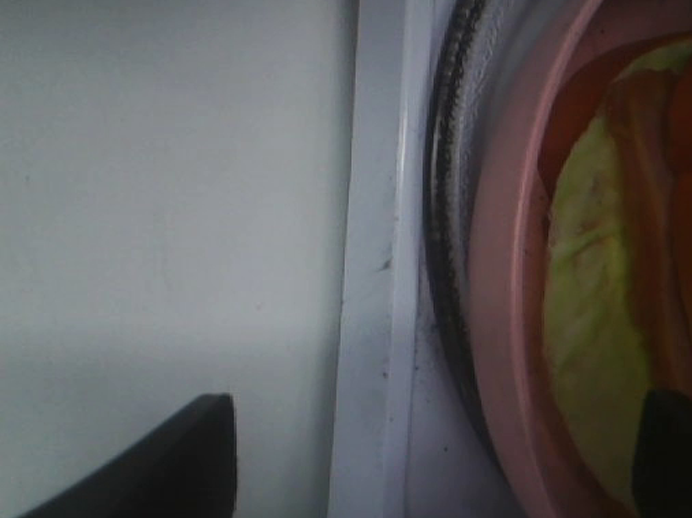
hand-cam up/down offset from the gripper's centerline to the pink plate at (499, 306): Up 1.0 cm.
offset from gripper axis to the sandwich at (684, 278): Right 6.7 cm, up 0.4 cm.
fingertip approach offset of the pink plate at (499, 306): 3.6 cm.
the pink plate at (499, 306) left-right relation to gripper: Right.
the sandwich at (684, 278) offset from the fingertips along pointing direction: 6.6 cm.
